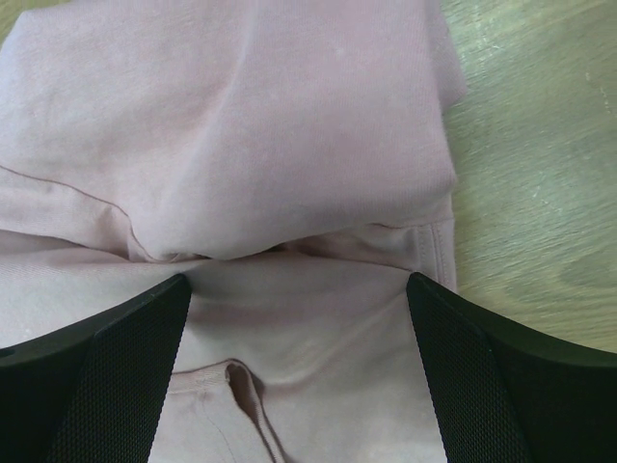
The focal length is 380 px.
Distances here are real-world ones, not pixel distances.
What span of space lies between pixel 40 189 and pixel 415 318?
163mm

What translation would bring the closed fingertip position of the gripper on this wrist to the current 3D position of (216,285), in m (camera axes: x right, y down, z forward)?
(-0.031, 0.001, -0.001)

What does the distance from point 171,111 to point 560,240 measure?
0.500 ft

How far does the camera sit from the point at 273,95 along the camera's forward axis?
0.396 ft

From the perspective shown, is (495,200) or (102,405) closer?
(102,405)

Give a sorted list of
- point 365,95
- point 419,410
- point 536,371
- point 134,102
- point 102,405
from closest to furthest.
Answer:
point 536,371 < point 102,405 < point 365,95 < point 134,102 < point 419,410

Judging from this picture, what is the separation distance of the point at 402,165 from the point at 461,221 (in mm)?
44

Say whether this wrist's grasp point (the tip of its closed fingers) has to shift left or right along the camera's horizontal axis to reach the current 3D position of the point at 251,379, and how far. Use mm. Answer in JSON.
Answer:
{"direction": "left", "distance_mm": 20}

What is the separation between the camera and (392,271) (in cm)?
14.4

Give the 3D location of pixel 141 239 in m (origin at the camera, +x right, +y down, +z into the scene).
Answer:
(-0.068, 0.002, 0.151)

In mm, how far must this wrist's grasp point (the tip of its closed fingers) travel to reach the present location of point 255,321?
24

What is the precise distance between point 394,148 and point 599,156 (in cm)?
7.5

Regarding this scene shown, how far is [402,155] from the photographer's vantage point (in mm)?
117

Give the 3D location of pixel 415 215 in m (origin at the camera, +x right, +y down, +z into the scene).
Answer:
(0.036, -0.006, 0.132)

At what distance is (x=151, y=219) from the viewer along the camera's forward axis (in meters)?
0.146

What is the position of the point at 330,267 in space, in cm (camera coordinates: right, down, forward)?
(0.7, 1.3, 14.4)

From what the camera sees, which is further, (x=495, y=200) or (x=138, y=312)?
(x=495, y=200)

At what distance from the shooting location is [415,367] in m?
0.154

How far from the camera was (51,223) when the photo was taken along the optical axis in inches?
6.29

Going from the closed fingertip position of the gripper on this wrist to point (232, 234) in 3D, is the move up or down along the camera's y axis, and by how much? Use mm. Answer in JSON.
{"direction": "up", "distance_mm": 19}

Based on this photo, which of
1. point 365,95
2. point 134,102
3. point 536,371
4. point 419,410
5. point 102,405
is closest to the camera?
point 536,371

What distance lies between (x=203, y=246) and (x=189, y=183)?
0.89 inches

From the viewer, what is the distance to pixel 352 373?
15.8cm

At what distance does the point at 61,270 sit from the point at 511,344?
162 mm

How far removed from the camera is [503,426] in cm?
7.8

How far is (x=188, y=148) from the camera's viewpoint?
0.459ft

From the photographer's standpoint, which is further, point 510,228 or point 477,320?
point 510,228
